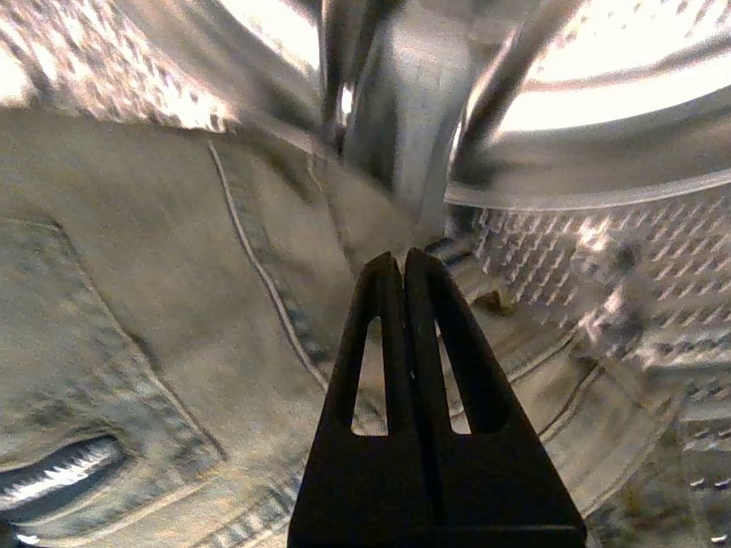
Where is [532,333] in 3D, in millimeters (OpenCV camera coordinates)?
(75, 27, 248)

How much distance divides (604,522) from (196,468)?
6.59 inches

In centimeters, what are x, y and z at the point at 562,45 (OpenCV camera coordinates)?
(12.7, -14.8, 35.6)

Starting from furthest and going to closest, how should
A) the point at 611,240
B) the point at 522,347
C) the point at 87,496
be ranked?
the point at 611,240, the point at 522,347, the point at 87,496

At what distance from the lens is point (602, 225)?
35.8cm

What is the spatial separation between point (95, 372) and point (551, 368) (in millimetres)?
184

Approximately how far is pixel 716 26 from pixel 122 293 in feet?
1.203

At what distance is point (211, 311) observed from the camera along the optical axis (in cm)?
19.2

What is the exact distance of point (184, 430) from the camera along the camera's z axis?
177 millimetres

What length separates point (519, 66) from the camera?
0.365 metres

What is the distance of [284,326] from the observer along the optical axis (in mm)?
199

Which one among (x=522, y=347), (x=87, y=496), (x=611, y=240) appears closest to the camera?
(x=87, y=496)

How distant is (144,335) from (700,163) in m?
0.349

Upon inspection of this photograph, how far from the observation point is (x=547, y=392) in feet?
0.775

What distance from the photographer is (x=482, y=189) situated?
38.5cm

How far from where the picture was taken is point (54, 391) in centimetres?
16.5

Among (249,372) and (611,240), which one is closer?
(249,372)

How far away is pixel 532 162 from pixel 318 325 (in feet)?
0.816

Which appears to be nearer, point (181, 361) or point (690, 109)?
point (181, 361)

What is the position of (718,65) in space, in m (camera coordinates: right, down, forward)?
(0.222, -0.131, 0.346)

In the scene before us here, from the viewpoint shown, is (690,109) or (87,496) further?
(690,109)

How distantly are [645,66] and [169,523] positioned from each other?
0.376 meters

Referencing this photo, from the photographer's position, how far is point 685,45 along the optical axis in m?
0.345
